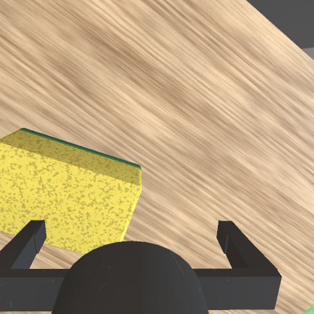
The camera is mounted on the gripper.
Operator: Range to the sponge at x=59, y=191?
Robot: Approximately 154 mm.
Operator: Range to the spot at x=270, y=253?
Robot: Approximately 227 mm.
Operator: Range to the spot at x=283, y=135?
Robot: Approximately 195 mm.
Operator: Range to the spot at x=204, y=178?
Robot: Approximately 202 mm.
